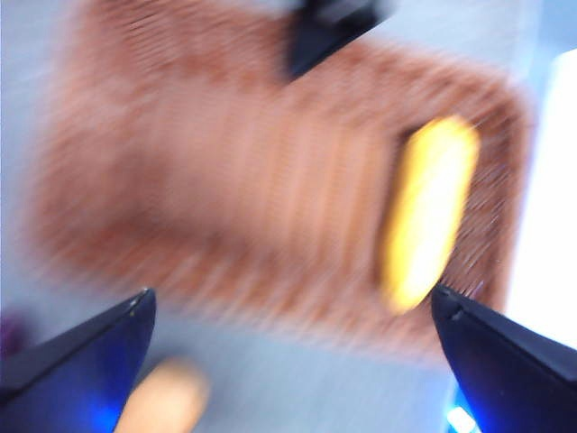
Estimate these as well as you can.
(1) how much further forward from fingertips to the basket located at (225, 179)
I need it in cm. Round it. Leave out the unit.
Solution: 22
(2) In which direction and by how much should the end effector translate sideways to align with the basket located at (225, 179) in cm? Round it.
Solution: 6 to the left
